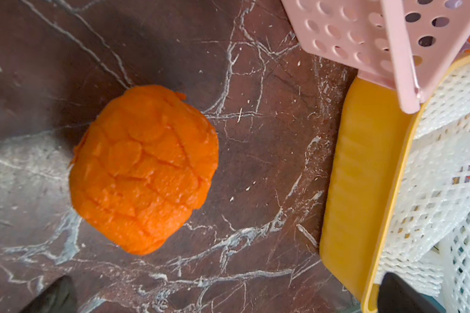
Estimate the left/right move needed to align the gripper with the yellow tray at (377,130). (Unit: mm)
Right by 115 mm.

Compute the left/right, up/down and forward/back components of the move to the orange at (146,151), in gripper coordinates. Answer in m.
Left by 0.028 m, up by 0.028 m, forward by 0.029 m.

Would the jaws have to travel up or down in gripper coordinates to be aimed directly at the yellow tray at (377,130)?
Down.

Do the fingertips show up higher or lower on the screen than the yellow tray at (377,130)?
Lower.

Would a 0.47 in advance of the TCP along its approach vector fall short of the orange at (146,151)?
Yes.

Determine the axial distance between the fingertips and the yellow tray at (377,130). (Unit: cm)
13.8 cm.

